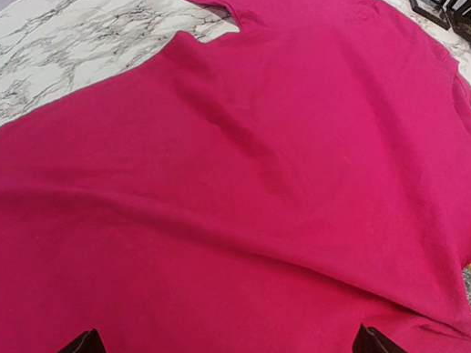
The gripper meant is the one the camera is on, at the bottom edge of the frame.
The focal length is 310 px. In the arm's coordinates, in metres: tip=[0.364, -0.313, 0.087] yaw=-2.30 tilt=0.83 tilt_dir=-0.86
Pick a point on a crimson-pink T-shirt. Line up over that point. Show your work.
Crimson-pink T-shirt: pixel (291, 181)
Where the gripper would land: (211, 335)
Offset right in the image ≈ 0.053 m
Offset up in the image ≈ 0.097 m
Image right, in the arm's axes = (cos(yaw), sin(yaw)) = (cos(-2.30), sin(-2.30)) = (-0.666, -0.746)
Image up, in the arm's axes = (-sin(yaw), cos(yaw)) = (0.746, -0.666)
Move = offset right * image right + offset up * image up = 0.053 * (-0.666, -0.746) + 0.097 * (0.746, -0.666) = (0.037, -0.104) m
Target = tip + move = (0.364, -0.313) + (0.037, -0.104) = (0.401, -0.417) m
Length of the move = sqrt(0.037^2 + (-0.104)^2) = 0.110 m
Lined up before the move (within 0.02 m)? 0.110 >= 0.02, so no
